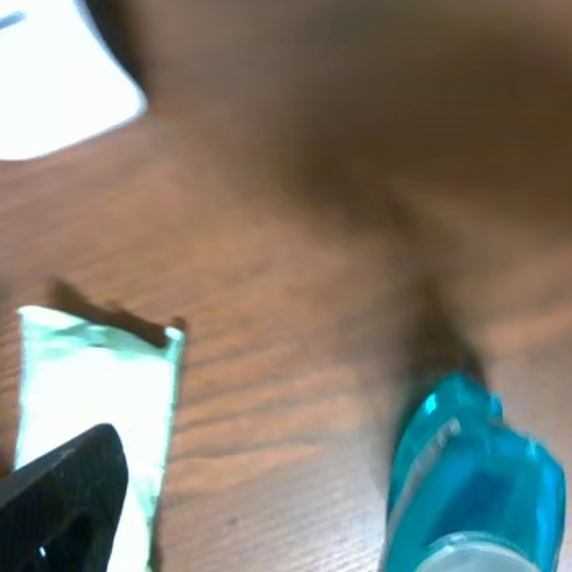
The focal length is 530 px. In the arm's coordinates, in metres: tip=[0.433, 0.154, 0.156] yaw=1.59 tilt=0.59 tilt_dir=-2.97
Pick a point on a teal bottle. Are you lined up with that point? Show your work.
Teal bottle: pixel (476, 489)
Spot straight below the gripper: (398, 402)
Error right in the picture ≈ 0.024 m
Error up in the picture ≈ -0.010 m
Picture right, in the arm's axes = (cos(yaw), sin(yaw)) = (cos(1.59), sin(1.59)) = (-0.019, 1.000)
Picture up, in the arm's axes = (-sin(yaw), cos(yaw)) = (-1.000, -0.019)
Move = error right × picture right + error up × picture up = 0.024 × (-0.019, 1.000) + (-0.010) × (-1.000, -0.019) = (0.010, 0.024) m
Goal = tip + move = (0.433, 0.154) + (0.010, 0.024) = (0.443, 0.178) m
Distance to move = √(0.010² + 0.024²) = 0.026 m
Lined up (within 0.02 m)? 0.026 ≥ 0.02, so no
